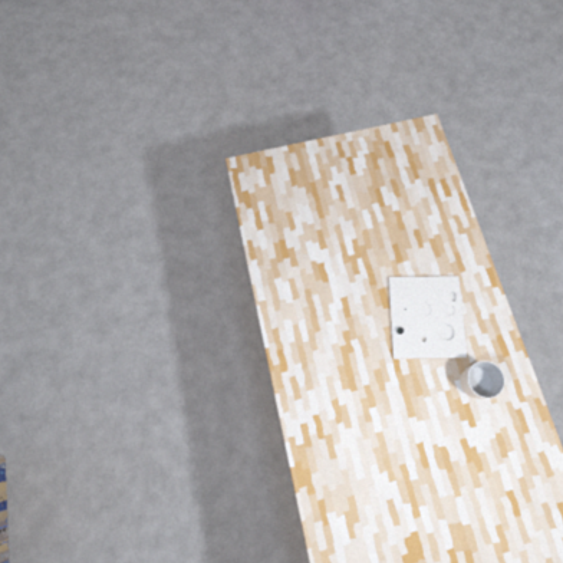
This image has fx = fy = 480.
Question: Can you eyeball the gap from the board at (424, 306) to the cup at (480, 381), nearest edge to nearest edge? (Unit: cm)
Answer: ~2.1 centimeters

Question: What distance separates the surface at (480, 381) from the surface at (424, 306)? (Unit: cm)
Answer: ~20.1 centimeters

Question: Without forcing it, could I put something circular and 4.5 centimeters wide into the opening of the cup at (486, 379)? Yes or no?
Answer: yes

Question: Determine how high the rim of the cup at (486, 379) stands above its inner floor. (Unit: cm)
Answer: ~6.7 centimeters

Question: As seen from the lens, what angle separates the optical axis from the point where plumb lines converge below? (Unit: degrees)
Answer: ~17 deg

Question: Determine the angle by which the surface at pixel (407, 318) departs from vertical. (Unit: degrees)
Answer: ~89 deg

